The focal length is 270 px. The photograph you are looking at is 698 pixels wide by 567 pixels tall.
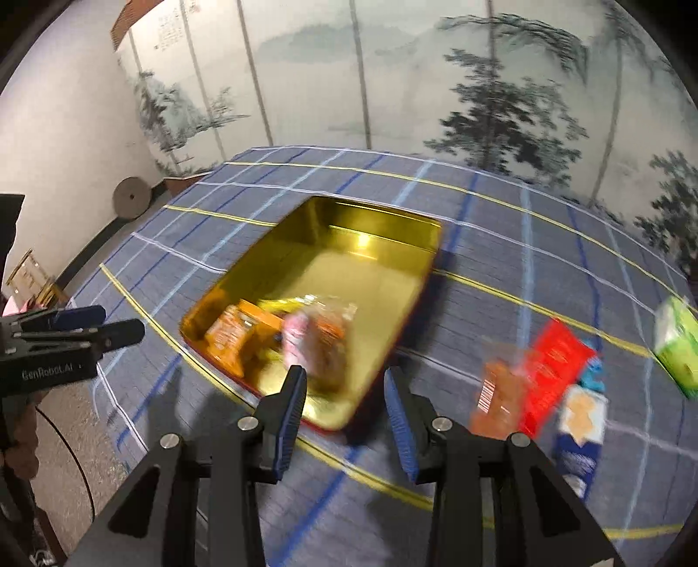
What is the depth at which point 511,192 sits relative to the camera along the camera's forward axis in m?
0.393

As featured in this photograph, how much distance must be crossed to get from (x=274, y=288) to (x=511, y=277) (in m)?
0.275

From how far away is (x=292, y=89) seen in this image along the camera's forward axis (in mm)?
872

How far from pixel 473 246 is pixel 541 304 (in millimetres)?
113

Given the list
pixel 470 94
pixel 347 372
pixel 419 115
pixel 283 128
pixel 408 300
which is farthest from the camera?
pixel 283 128

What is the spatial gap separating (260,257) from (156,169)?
3.044 m

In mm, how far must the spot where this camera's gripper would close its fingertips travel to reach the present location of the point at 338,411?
88

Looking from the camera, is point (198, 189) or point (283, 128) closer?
point (198, 189)

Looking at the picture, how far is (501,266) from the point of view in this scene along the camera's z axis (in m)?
0.280

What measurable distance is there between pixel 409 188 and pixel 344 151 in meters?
0.249

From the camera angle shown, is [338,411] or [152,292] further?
[152,292]

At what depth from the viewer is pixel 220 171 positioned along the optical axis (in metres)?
0.604

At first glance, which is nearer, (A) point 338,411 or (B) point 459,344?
(A) point 338,411

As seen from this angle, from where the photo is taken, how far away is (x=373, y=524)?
0.455 ft

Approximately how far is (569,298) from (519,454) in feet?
0.951

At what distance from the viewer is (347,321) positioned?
0.242 metres

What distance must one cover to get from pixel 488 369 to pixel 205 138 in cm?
182.2

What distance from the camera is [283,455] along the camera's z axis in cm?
6.8

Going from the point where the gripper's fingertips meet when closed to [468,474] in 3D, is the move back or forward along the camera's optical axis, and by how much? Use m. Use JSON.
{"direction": "back", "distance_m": 0.077}

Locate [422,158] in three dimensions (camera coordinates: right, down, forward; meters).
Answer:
(0.171, -0.312, 0.505)

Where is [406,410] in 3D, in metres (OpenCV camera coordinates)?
(0.021, 0.036, 0.082)

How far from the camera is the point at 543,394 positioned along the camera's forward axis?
0.165 metres

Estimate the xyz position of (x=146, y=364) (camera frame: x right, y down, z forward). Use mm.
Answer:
(-229, 73, 244)

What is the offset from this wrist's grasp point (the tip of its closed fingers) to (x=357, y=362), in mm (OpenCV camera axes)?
(11, 16, 99)

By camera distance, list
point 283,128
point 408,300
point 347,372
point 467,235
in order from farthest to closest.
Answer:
point 283,128 → point 467,235 → point 408,300 → point 347,372

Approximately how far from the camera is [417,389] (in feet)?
0.668

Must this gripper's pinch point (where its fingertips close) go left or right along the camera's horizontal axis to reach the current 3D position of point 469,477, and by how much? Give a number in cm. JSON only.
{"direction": "right", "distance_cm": 3.0}
